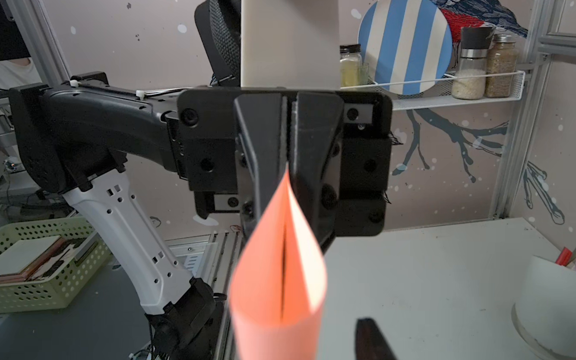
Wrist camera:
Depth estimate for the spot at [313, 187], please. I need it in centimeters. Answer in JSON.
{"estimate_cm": 9.4}
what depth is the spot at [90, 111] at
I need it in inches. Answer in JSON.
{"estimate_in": 12.3}
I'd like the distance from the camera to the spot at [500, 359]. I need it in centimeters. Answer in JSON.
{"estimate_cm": 45.4}
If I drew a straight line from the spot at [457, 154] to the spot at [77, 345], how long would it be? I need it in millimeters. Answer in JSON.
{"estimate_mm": 911}
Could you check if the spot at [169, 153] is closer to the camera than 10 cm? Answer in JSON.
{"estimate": false}
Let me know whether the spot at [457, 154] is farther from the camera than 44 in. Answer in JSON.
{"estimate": false}
